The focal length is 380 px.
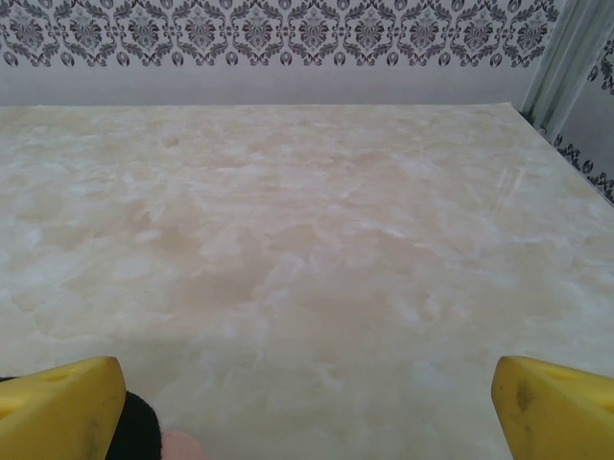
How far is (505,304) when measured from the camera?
22.7 cm

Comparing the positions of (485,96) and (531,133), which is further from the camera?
(485,96)

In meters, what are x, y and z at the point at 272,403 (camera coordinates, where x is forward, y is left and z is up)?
(0.181, 0.017, -0.082)

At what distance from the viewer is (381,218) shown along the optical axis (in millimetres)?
283

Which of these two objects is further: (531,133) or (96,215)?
(531,133)

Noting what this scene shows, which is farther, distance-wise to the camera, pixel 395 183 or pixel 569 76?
pixel 569 76

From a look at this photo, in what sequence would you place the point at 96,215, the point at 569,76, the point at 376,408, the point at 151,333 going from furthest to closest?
the point at 569,76, the point at 96,215, the point at 151,333, the point at 376,408

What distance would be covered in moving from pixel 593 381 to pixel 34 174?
388mm

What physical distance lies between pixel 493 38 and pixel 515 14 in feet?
0.093

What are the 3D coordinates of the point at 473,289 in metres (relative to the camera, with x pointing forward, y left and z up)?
(0.235, -0.104, -0.035)

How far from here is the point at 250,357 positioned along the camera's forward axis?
199 mm

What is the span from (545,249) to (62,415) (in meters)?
0.287

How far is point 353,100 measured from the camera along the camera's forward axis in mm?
450

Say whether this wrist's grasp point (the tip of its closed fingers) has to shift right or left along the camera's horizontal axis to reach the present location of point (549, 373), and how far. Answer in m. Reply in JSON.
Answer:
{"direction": "right", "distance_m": 0.051}

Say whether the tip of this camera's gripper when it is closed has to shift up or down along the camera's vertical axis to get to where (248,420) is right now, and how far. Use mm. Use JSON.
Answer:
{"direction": "down", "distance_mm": 52}

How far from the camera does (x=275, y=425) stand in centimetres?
17.4

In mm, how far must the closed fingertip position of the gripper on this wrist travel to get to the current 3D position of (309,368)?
108

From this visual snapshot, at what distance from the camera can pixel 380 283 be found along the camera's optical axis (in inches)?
9.35

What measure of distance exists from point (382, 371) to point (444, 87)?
0.371 m

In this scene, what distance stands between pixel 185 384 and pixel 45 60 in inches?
16.14

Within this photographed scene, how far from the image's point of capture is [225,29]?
1.299ft

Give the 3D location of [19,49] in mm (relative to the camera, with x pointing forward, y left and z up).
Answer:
(399, 307, 197)

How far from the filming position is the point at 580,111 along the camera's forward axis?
415 mm

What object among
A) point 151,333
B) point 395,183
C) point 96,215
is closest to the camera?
point 151,333

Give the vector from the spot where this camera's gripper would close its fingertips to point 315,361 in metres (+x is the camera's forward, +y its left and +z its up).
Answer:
(0.105, -0.004, -0.032)

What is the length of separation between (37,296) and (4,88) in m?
0.335

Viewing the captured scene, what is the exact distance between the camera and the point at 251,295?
0.229 meters
